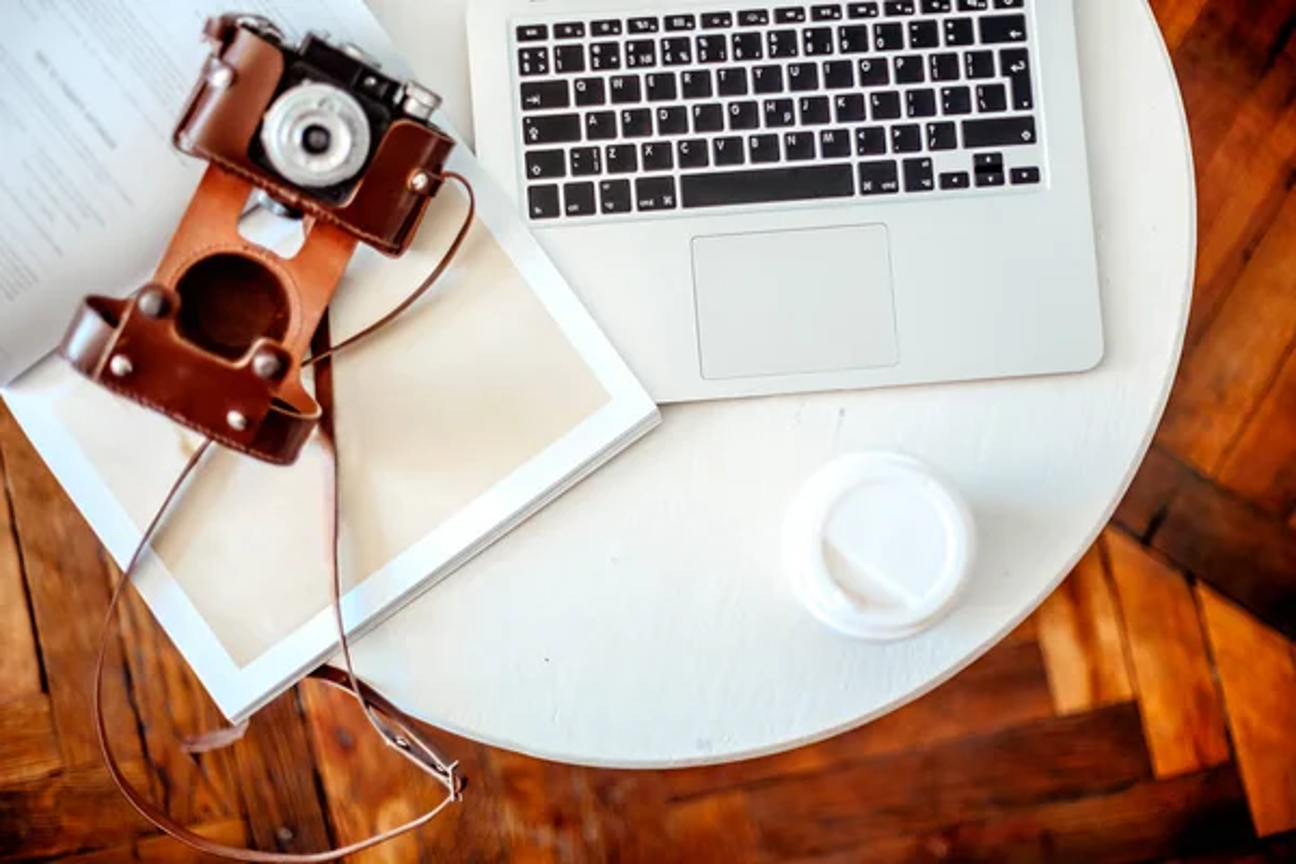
1. What's the actual width across the laptop trackpad?
4.0 inches
2. What's the actual width across the vintage camera?
4.2 inches
3. What's the actual width across the white plastic lid?
3.7 inches
4. Bigger in real life: the vintage camera or the keyboard key seen at <767, 184>?
the vintage camera
5. What's the straight distance from the laptop trackpad seen at <793, 301> over to the white plastic lid seen at <878, 545>?
5.4 inches
